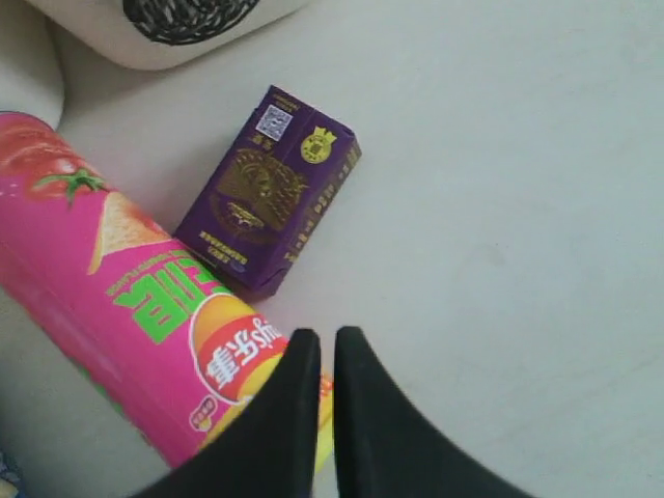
**How far apart, point to point, are the purple carton located at (271, 187) and the point at (177, 343)? I need it in cm. Reply in plain English.**
I get 7.9cm.

**please estimate depth for the purple carton located at (271, 187)
I need it in cm. Reply in plain English.**
23.2cm, roughly.

**I'm trying to figure out how much farther back the point at (529, 22) is than the point at (177, 343). Any idea? I need it in cm. Reply in plain English.**
The point at (529, 22) sits 7.0cm further back.

